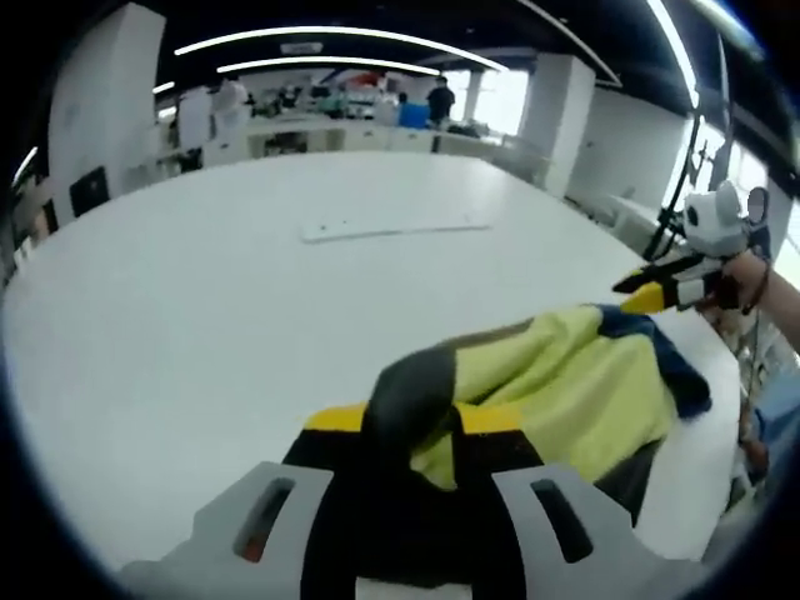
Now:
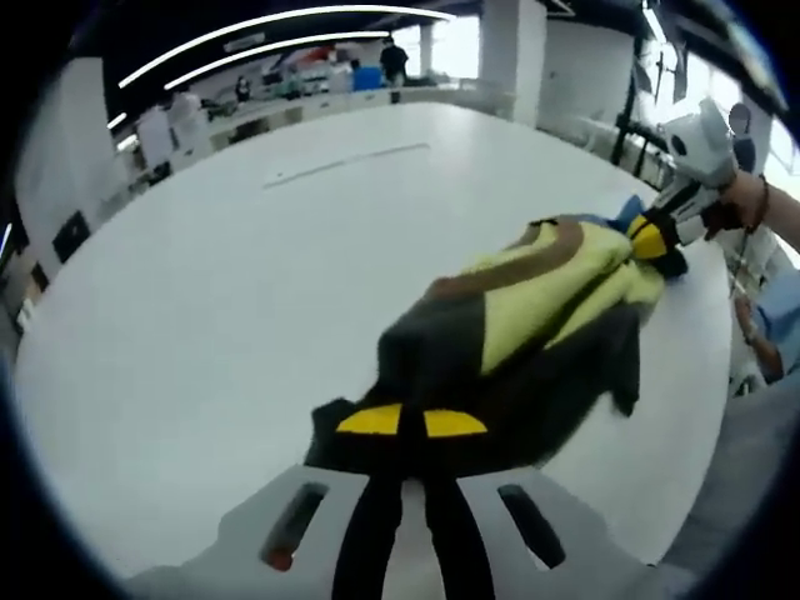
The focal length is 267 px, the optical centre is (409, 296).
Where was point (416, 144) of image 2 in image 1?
[478, 223]
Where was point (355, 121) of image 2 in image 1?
[405, 169]
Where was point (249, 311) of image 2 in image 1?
hidden
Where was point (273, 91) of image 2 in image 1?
[318, 105]
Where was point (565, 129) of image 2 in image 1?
[594, 203]
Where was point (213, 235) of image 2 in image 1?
[229, 295]
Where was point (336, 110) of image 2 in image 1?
[378, 144]
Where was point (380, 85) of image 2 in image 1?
[424, 126]
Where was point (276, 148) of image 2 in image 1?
[317, 179]
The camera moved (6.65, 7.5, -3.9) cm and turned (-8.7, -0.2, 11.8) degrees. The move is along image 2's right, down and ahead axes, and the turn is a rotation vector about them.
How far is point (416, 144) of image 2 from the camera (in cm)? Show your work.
Same point in image 1: (478, 223)
Lens distortion: too large to triangulate
Depth ≈ 42.4 cm
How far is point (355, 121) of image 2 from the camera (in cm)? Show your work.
Same point in image 1: (405, 169)
Lens distortion: too large to triangulate
Depth ≈ 62.3 cm
